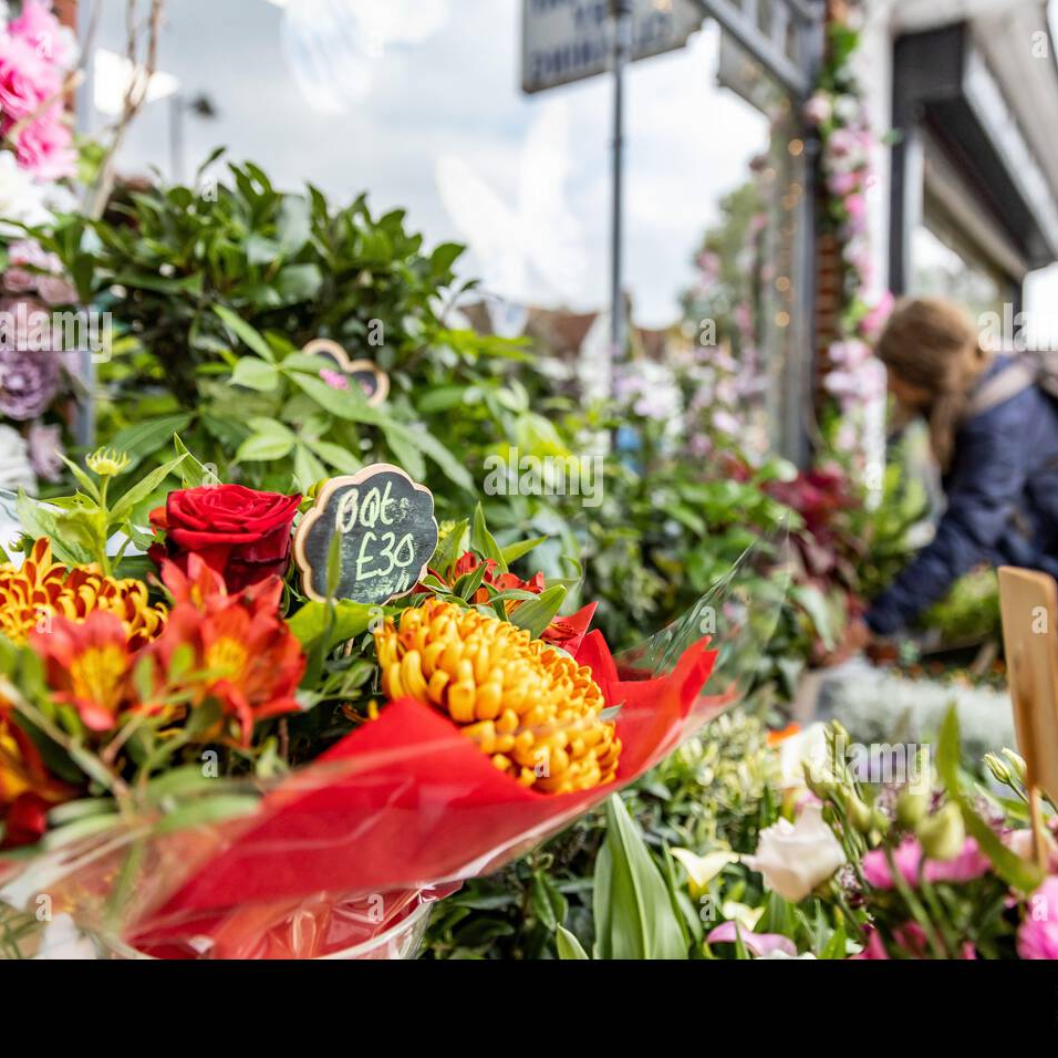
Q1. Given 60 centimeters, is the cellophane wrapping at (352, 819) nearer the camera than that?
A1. Yes.

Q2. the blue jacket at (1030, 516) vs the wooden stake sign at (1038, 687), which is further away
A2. blue jacket

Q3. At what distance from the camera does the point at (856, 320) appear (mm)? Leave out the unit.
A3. 3457

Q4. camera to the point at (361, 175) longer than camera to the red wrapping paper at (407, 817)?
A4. Yes.

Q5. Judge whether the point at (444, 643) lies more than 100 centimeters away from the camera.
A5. No.

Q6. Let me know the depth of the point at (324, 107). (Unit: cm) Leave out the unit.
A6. 212.1

